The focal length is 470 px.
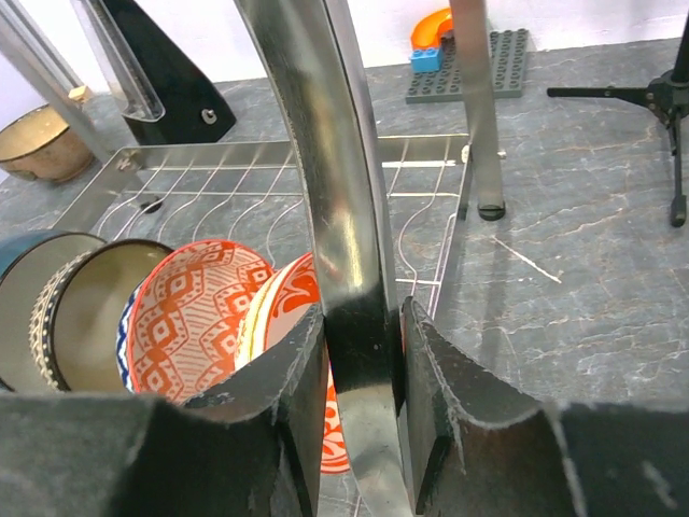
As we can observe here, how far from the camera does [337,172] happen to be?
101 mm

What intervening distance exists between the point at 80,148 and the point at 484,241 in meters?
0.532

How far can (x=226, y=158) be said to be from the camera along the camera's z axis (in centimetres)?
56.5

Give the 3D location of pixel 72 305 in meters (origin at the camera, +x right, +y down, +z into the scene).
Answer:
(-0.159, 0.027, 0.280)

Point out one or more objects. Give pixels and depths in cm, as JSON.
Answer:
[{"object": "red-and-white bowl", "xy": [191, 319], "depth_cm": 26.4}]

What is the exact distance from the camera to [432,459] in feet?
0.237

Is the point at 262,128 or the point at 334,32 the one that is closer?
the point at 334,32

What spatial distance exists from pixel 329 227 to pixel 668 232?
334 mm

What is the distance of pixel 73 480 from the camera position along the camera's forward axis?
32mm

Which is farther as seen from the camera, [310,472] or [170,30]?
[170,30]

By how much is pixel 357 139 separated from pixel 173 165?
1.777ft

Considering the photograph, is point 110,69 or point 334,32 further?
point 110,69

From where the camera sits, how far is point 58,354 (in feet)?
0.886

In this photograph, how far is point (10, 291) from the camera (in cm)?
29.3

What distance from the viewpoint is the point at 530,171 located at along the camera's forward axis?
41.2 cm

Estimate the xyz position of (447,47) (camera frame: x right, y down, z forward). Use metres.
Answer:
(0.126, -0.258, 0.562)

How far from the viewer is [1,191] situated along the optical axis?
26.92 inches

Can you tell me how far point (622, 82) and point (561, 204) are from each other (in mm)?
182
